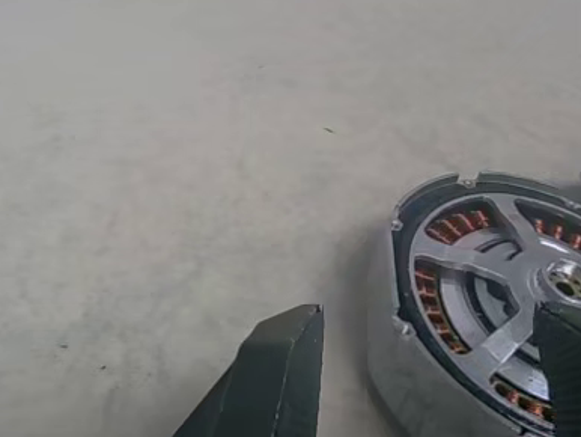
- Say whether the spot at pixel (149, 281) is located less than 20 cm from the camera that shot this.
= Yes
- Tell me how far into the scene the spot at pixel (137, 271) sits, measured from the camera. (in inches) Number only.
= 5.7
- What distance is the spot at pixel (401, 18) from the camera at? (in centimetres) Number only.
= 28.2
